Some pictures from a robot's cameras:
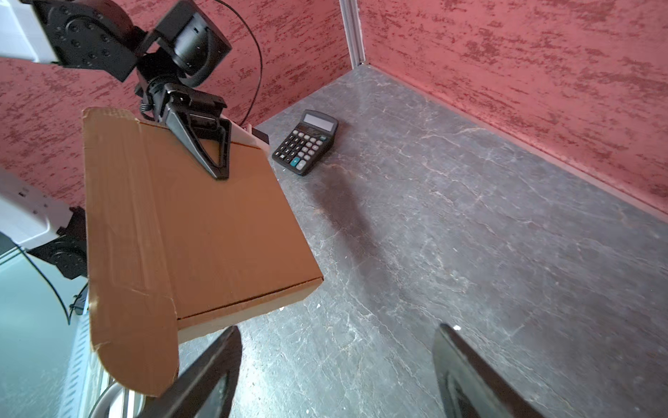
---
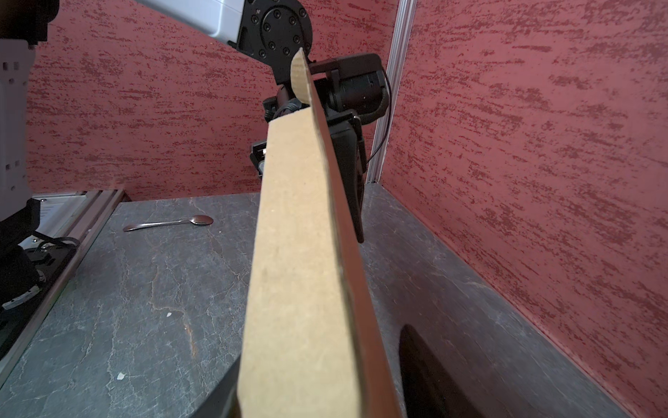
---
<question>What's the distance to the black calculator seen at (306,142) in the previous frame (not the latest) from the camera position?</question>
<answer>The camera is 548 mm from the black calculator seen at (306,142) in the previous frame (not the latest).</answer>
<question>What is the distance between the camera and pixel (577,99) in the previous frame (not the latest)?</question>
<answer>332 mm.</answer>
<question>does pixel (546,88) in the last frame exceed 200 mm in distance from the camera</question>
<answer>Yes.</answer>
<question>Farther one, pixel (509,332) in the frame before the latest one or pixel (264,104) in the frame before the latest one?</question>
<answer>Pixel (264,104) in the frame before the latest one is more distant.</answer>
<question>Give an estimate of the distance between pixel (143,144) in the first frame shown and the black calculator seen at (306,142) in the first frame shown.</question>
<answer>It comes to 356 mm.</answer>
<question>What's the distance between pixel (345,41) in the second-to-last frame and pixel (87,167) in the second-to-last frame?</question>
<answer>I get 759 mm.</answer>
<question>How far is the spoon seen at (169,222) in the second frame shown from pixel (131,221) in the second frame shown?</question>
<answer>roughly 75 mm</answer>
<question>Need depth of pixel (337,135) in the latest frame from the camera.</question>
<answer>Somewhere near 194 mm.</answer>
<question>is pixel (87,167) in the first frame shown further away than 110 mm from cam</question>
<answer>Yes.</answer>
